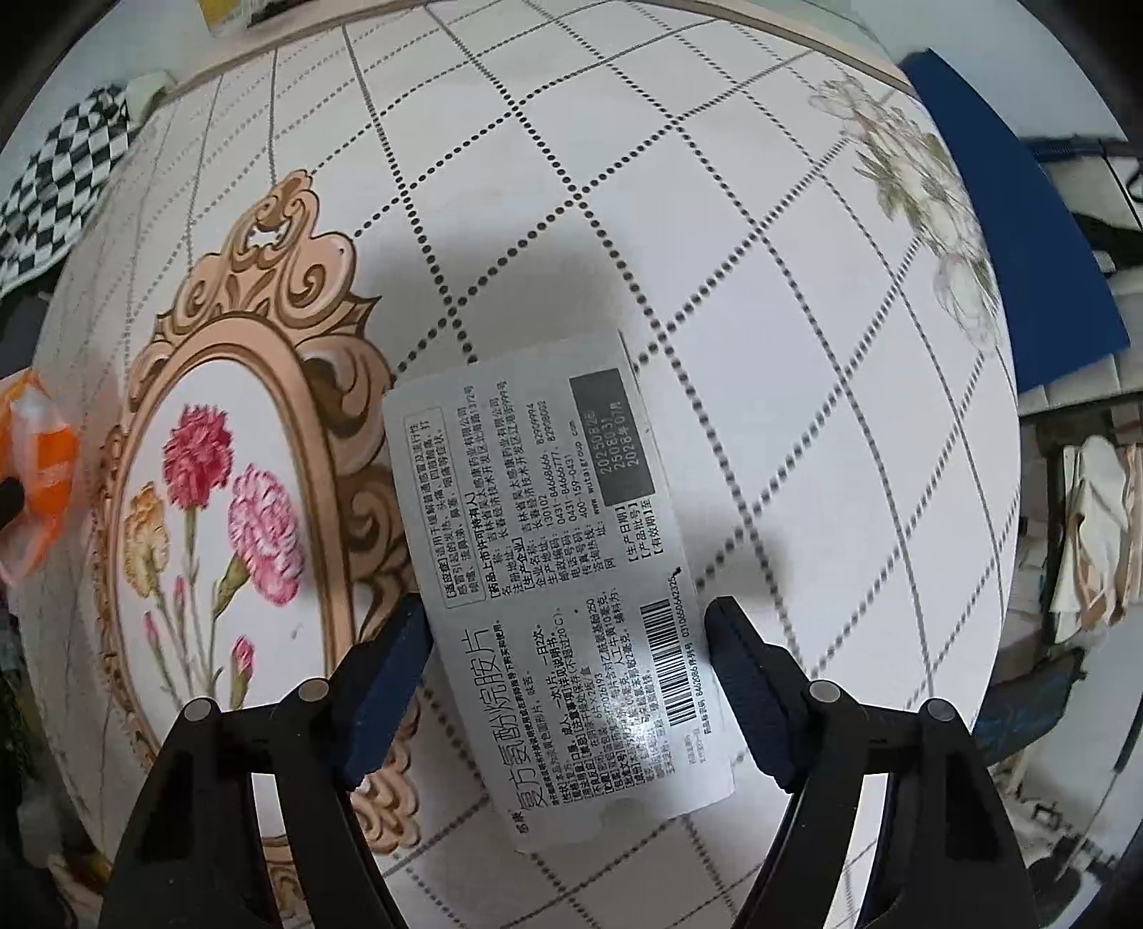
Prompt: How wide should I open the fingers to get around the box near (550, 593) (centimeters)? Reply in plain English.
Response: For the box near (550, 593), the width is 6.4 cm.

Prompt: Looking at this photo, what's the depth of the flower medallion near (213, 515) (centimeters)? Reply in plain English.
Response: The z-distance from the camera to the flower medallion near (213, 515) is 11.2 cm.

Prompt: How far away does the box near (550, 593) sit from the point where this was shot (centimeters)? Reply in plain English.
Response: The z-distance from the camera to the box near (550, 593) is 10.1 cm.

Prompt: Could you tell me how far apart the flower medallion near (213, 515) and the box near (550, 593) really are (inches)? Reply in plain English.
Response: Between the flower medallion near (213, 515) and the box near (550, 593), the distance is 4.6 in.

